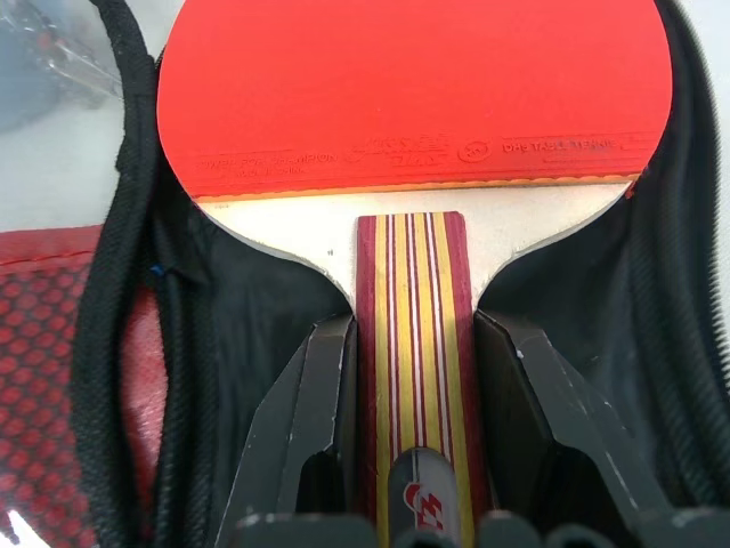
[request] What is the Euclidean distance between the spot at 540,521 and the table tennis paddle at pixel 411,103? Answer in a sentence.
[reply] It comes to 4 inches.
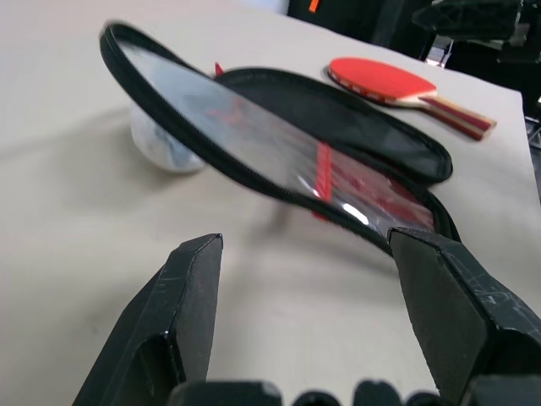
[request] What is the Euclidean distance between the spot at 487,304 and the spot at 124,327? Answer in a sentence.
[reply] It comes to 3 inches.
